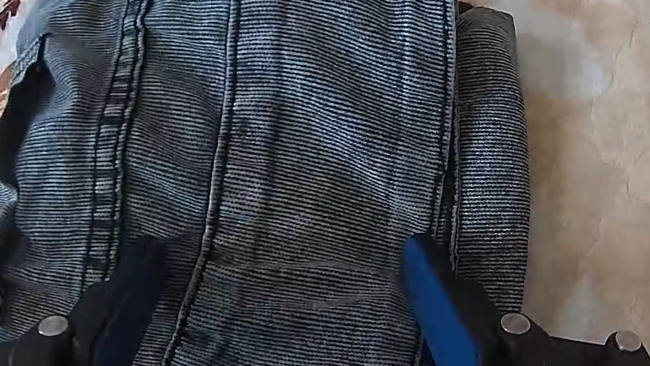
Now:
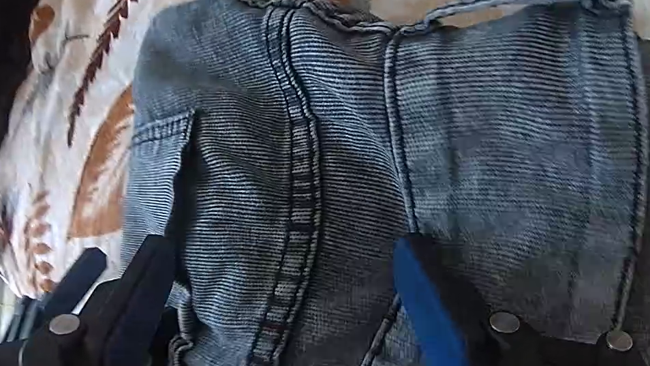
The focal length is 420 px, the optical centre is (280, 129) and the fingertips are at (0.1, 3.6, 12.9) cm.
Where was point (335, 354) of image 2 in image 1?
[166, 256]
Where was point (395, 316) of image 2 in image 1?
[217, 221]
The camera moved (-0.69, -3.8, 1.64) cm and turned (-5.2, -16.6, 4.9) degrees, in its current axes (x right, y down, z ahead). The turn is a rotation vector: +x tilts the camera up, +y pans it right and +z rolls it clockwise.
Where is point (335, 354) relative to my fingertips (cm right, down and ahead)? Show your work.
Match in image 1: (166, 256)
Lens distortion: too large to triangulate
Depth ≈ 11.4 cm
Right of the camera ≈ 1.7 cm
Down from the camera ≈ 6.9 cm
Offset = (right, down, depth) − fingertips = (1.7, 6.9, 11.4) − (0.1, 3.6, 12.9) = (1.6, 3.3, -1.5) cm
Is that point where the fingertips would close? no
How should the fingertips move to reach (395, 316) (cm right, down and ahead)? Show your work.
Match in image 1: (217, 221)
Lens distortion: too large to triangulate
Depth ≈ 11.1 cm
Right of the camera ≈ 3.4 cm
Down from the camera ≈ 5.5 cm
Offset = (right, down, depth) − fingertips = (3.4, 5.5, 11.1) − (0.1, 3.6, 12.9) = (3.3, 1.9, -1.8) cm
Is that point where the fingertips would close? maybe
